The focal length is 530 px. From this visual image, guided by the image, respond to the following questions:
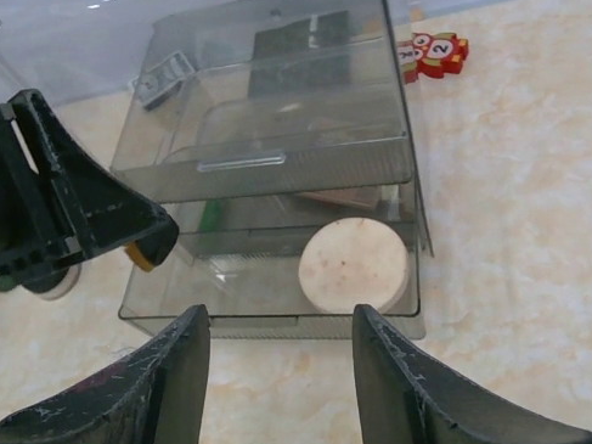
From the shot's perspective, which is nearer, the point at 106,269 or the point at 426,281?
the point at 426,281

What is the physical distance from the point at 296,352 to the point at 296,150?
0.19 metres

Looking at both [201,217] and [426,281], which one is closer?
[426,281]

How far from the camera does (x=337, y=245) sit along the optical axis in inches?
17.09

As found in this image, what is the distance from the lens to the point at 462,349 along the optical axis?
16.84 inches

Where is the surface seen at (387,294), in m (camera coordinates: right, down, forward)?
(0.069, 0.055, 0.397)

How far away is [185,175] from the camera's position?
1.381 feet

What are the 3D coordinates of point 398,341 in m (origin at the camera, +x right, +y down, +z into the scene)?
(0.022, 0.025, 0.111)

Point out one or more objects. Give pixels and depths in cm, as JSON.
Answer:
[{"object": "dark square palette", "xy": [300, 44], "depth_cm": 64.4}]

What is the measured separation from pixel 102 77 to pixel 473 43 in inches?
20.94

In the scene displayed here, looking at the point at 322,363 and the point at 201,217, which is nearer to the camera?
the point at 322,363

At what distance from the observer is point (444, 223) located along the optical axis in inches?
19.54

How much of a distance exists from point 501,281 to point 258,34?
1.427 ft

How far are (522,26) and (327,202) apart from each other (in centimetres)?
31.5

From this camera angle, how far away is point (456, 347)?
43.0cm

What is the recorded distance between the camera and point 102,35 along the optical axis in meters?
0.74

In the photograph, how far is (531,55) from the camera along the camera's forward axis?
57.4 centimetres

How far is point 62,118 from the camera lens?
784mm
